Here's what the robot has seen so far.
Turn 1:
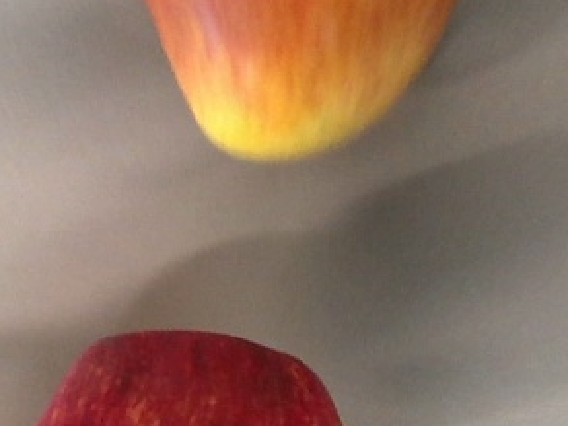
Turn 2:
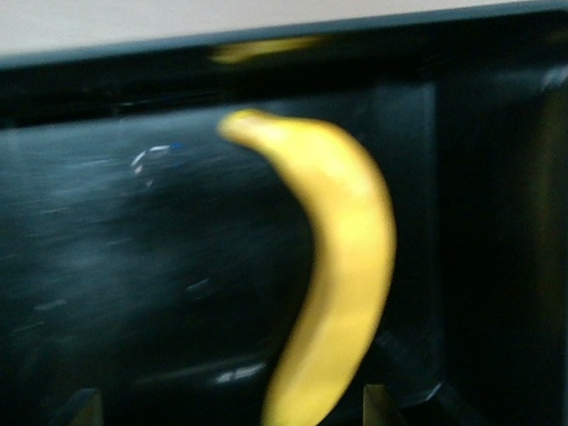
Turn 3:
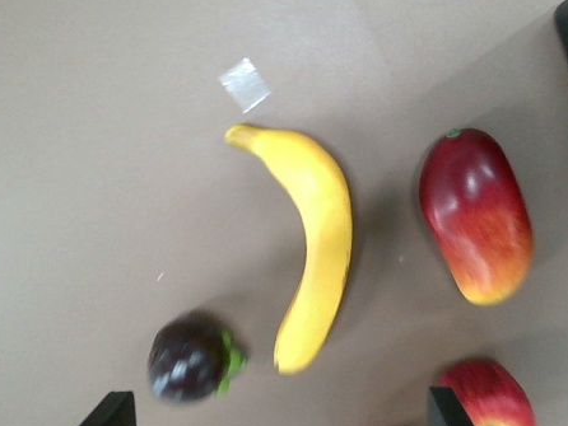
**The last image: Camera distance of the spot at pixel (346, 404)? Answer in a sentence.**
The spot at pixel (346, 404) is at a depth of 16 in.

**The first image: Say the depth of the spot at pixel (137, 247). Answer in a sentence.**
The spot at pixel (137, 247) has a depth from the camera of 7 in.

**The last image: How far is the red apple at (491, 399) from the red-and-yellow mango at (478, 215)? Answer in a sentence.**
The red apple at (491, 399) and the red-and-yellow mango at (478, 215) are 5 in apart.

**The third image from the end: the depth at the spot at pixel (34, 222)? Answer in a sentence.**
The spot at pixel (34, 222) sits 7 in from the camera.

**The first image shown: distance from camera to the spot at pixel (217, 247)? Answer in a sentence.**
The spot at pixel (217, 247) appears at a camera distance of 7 in.

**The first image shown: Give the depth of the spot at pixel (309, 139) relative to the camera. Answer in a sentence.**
The camera is separated from the spot at pixel (309, 139) by 5 in.

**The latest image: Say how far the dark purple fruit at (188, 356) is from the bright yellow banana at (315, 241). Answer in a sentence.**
The dark purple fruit at (188, 356) and the bright yellow banana at (315, 241) sit about 5 in from each other.

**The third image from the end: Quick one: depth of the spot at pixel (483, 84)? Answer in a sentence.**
In camera coordinates, the spot at pixel (483, 84) has a depth of 7 in.

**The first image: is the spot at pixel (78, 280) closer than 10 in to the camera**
Yes

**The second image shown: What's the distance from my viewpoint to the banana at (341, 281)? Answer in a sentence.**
By my estimate, the banana at (341, 281) is 9 in from the camera.

